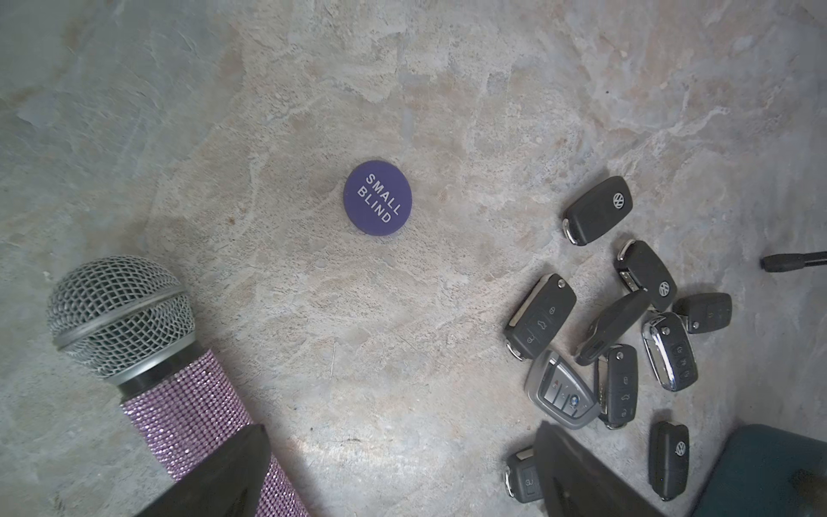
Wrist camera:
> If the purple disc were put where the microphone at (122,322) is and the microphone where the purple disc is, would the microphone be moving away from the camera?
yes
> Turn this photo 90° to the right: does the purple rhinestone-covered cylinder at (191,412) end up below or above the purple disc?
above
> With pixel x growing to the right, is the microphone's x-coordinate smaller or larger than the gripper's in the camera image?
smaller
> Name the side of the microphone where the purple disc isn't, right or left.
left
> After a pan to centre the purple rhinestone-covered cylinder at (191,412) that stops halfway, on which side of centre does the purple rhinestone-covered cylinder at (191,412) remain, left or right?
left
